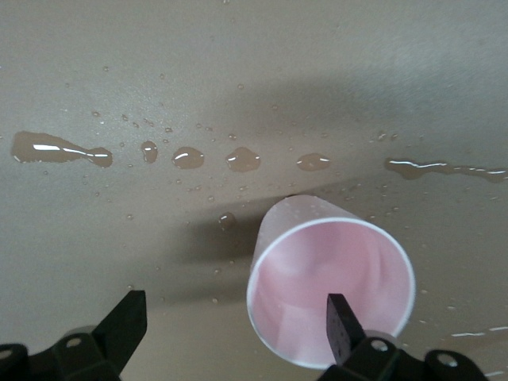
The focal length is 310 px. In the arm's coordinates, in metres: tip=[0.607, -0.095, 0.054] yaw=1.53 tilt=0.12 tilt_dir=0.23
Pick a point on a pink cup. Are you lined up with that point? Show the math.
Pink cup: at (316, 250)
Where the gripper would land: (239, 262)
Error right in the picture: about 0.055 m
Error up in the picture: about 0.010 m
Picture right, in the arm's axes = (cos(yaw), sin(yaw)) = (cos(1.53), sin(1.53)) = (0.041, 0.999)
Picture up, in the arm's axes = (-sin(yaw), cos(yaw)) = (-0.999, 0.041)
Move = error right * picture right + error up * picture up = 0.055 * (0.041, 0.999) + 0.010 * (-0.999, 0.041) = (-0.008, 0.055) m
New position = tip + move = (0.607, -0.095) + (-0.008, 0.055) = (0.599, -0.040) m
Length of the move = sqrt((-0.008)^2 + 0.055^2) = 0.056 m
Lined up (within 0.02 m)? 0.056 >= 0.02, so no
